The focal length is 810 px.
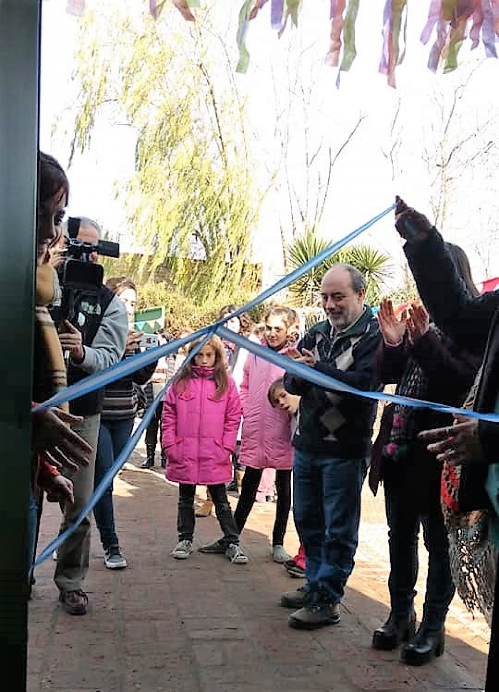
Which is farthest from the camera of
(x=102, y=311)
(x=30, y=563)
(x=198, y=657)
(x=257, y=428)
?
(x=257, y=428)

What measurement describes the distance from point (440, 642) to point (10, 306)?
95.0 inches

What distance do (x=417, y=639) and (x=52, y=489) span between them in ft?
5.99

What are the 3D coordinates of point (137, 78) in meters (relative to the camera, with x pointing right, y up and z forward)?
(-0.31, 0.72, 2.21)

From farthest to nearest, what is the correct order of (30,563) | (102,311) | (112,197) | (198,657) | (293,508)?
1. (293,508)
2. (198,657)
3. (102,311)
4. (112,197)
5. (30,563)

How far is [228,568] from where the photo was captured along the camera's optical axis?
4.64 m

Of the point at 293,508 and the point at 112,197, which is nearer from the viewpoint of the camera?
the point at 112,197

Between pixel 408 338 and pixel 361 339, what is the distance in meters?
0.60

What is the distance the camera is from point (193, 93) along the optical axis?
2277 mm

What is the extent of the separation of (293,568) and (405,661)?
4.57 ft

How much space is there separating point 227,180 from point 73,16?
2.16 feet

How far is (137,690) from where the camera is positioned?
9.56 feet

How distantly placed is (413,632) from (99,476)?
1.74 metres

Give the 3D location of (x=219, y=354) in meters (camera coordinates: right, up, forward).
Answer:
(-0.18, -0.05, 4.90)

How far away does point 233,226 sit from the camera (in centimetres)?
243

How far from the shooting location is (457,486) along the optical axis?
2.16m

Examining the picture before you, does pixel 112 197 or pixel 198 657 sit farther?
pixel 198 657

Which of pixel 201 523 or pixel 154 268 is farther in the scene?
pixel 201 523

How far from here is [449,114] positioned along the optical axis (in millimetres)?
2328

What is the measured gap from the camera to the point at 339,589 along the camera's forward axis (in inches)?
145

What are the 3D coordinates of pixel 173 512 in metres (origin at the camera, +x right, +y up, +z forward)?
(-0.57, -1.24, 6.09)

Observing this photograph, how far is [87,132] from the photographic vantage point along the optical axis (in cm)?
206

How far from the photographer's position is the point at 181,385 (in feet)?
15.9
